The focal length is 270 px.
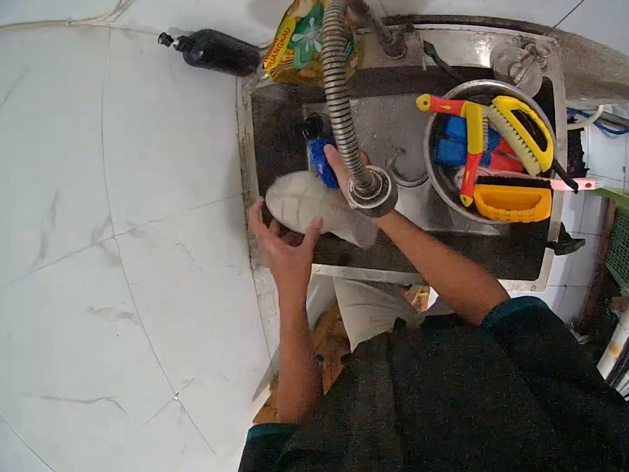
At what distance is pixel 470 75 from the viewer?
322mm

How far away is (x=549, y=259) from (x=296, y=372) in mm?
473

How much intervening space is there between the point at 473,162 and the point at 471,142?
0.029m

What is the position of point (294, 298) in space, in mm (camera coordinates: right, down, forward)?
(-31, 94, 403)

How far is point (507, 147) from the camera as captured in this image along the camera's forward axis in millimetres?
314

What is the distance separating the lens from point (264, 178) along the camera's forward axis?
0.538 metres

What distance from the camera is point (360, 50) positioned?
0.356 metres

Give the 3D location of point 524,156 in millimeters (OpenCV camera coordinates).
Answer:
(267, -103, 261)

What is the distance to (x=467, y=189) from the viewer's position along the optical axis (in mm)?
341

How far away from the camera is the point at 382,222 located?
401 millimetres

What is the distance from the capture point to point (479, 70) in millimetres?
314

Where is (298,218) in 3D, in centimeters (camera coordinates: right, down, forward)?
(-2.4, -2.8, 42.3)

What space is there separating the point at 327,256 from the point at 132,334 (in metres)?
0.478

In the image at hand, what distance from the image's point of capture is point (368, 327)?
538 mm

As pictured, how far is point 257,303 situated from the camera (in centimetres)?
63.5

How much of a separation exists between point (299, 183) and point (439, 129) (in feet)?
0.756
